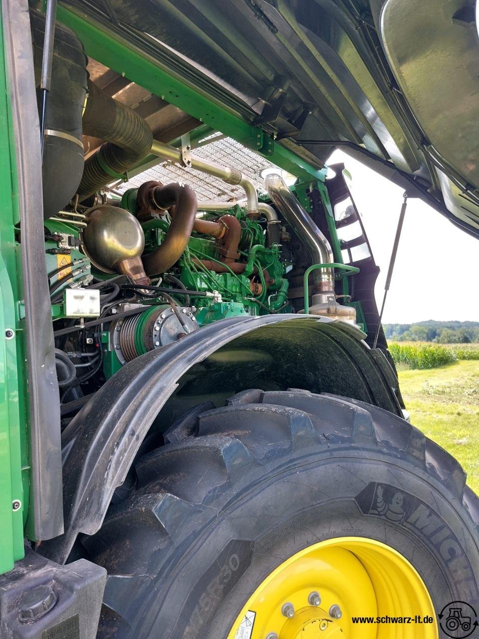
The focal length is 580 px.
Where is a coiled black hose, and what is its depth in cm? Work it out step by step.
Position in the image: (118, 136)
Endpoints: (104, 186), (116, 102)
Span in the image = √((116 − 104)² + (186 − 102)²) = 85 px
Actual span ≈ 36.5 cm
Distance = focal length × actual span ÷ span in the image = 580 × 36.5 ÷ 85 = 249.1 cm
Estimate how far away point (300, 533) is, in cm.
159.4
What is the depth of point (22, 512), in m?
1.32
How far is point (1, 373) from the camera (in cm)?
129.1
